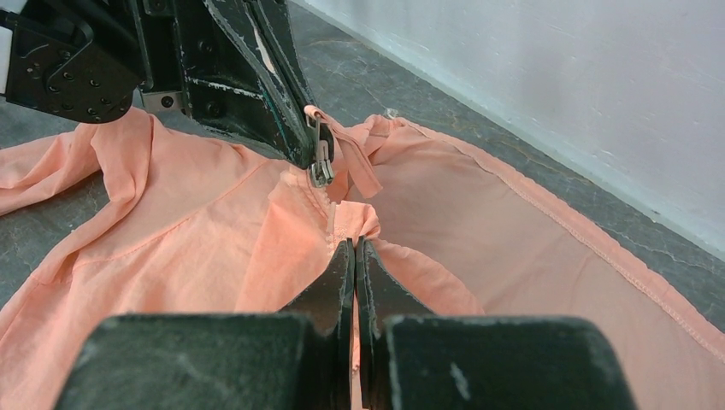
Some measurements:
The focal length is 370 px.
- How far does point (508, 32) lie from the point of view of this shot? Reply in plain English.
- Point (508, 32) lies at roughly 14.9 inches from the camera.
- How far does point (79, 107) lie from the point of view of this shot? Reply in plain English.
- Point (79, 107) lies at roughly 9.8 inches from the camera.
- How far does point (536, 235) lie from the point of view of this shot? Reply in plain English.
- Point (536, 235) lies at roughly 12.5 inches from the camera.
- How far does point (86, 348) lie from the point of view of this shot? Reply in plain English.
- Point (86, 348) lies at roughly 1.3 inches from the camera.
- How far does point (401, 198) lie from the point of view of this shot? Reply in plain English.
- Point (401, 198) lies at roughly 13.5 inches from the camera.
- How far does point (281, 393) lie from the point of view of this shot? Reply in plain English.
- Point (281, 393) lies at roughly 1.2 inches from the camera.
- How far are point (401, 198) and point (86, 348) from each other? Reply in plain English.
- In the real scene, point (401, 198) and point (86, 348) are separated by 12.5 inches, point to point.
